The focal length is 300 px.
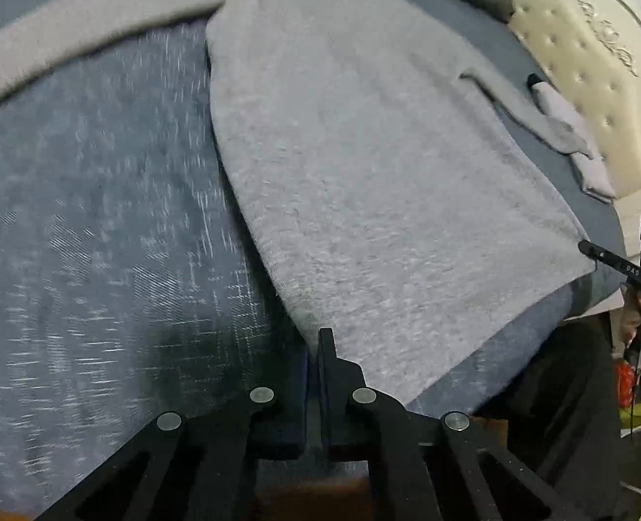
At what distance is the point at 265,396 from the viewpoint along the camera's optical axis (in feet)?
0.267

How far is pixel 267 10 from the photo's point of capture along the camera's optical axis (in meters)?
0.249

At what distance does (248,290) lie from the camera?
0.553 feet

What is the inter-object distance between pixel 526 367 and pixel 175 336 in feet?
1.043

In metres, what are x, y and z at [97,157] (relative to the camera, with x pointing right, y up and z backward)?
(-0.150, 0.069, -0.155)

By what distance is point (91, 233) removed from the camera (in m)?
0.143

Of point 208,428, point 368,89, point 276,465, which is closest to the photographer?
point 208,428

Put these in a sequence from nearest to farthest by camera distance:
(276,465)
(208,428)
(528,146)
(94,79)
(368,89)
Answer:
(208,428) → (276,465) → (94,79) → (368,89) → (528,146)

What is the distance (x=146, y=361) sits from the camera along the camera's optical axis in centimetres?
13.7

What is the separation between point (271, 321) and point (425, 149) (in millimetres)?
215

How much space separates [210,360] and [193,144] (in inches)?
5.52

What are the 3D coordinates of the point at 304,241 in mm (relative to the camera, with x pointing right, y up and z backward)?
(-9, 12, -181)

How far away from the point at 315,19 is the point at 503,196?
305 mm

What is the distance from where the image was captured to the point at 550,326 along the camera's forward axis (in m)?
0.277

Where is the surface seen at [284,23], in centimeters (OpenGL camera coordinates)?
(-3.7, 25.7, -25.2)

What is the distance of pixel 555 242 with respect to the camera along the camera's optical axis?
0.327m

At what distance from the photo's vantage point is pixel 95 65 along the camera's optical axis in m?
0.165

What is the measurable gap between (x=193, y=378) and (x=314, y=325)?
0.239 ft

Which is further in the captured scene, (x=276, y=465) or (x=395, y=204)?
(x=395, y=204)

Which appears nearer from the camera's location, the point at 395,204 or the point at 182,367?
the point at 182,367

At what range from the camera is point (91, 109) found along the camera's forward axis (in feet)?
0.520

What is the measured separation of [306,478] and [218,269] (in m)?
0.131

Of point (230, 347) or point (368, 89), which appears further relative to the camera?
point (368, 89)
